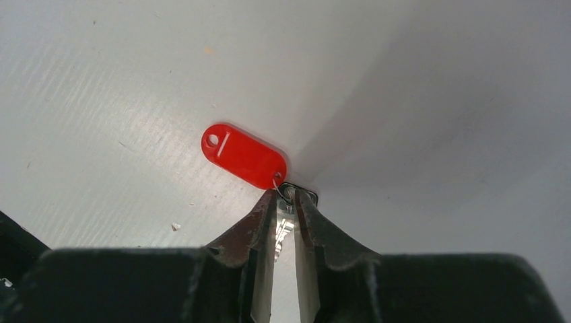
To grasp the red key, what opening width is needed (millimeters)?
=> 22 millimeters
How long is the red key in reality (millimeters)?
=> 49 millimeters
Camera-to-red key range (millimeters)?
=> 153 millimeters
